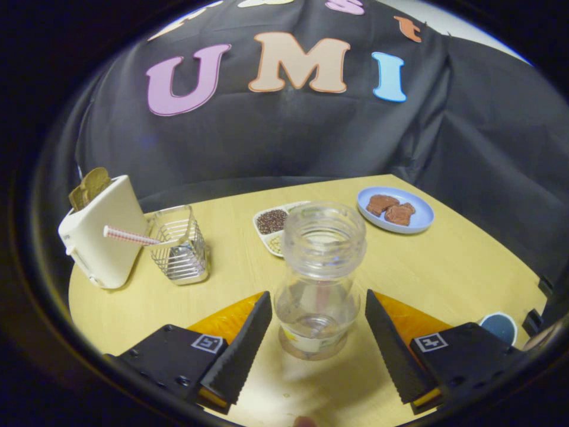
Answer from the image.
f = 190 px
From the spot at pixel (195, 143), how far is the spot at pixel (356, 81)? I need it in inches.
24.0
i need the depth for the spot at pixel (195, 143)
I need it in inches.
21.4
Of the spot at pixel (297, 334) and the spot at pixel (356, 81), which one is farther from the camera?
spot at pixel (356, 81)
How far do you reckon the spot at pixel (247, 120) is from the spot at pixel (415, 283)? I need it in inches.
25.7
